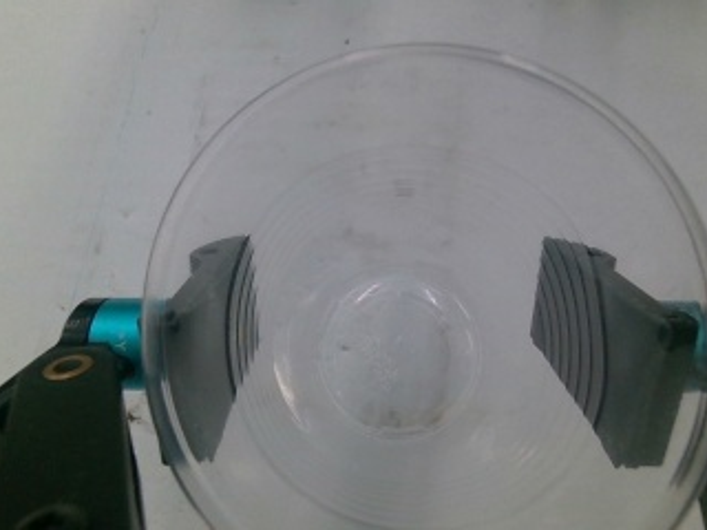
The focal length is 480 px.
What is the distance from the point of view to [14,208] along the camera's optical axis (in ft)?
0.72

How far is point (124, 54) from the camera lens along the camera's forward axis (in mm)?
243

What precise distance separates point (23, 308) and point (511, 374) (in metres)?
0.21

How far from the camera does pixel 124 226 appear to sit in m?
0.21

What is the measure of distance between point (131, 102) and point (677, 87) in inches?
10.10

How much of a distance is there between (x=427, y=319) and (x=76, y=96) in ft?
0.67

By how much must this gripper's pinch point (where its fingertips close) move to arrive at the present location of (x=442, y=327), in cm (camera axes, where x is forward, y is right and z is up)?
(7.8, 2.6, -1.8)

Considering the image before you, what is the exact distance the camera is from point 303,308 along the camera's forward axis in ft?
0.65

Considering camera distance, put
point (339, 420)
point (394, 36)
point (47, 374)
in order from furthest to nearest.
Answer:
point (394, 36)
point (339, 420)
point (47, 374)

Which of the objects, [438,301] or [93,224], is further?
[93,224]

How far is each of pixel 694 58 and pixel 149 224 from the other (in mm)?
261

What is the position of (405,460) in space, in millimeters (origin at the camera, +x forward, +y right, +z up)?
(178, 19, -73)

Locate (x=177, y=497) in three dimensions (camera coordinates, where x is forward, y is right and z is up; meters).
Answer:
(0.180, -0.066, -0.088)

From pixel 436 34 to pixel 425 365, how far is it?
16.0 cm

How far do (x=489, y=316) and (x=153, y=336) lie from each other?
0.14 m

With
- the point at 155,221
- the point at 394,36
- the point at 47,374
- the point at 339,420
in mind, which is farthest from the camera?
the point at 394,36

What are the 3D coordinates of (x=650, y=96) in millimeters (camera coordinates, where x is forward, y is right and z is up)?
(216, 135, 77)

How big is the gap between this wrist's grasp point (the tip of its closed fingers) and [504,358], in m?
0.09

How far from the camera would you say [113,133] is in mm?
229

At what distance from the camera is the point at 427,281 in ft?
0.65

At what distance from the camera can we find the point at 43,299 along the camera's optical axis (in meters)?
0.21

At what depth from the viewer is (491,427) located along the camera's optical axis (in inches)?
7.02

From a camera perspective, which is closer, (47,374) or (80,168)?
(47,374)

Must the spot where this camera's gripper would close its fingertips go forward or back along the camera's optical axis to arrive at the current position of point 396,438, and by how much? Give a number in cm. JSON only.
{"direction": "forward", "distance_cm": 6.7}

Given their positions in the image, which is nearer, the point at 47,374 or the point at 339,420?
the point at 47,374

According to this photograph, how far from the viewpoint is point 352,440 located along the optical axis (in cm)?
18.1

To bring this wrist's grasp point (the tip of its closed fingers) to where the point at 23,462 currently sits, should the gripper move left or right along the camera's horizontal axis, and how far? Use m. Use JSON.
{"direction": "left", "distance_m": 0.047}
